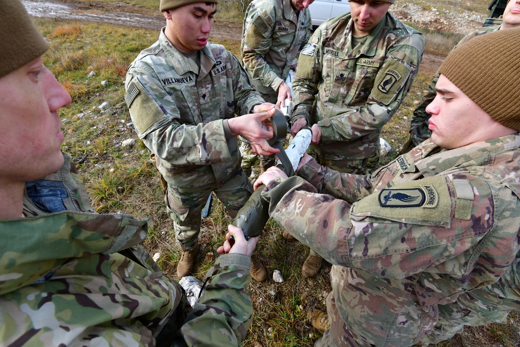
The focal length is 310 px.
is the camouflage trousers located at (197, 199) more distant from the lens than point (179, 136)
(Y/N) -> Y
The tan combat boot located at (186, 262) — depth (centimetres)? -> about 196.0 cm
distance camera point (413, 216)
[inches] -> about 35.0 in
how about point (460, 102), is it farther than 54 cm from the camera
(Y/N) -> Y
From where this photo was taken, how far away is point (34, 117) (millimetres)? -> about 760 mm
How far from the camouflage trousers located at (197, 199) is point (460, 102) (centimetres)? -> about 130.8 cm
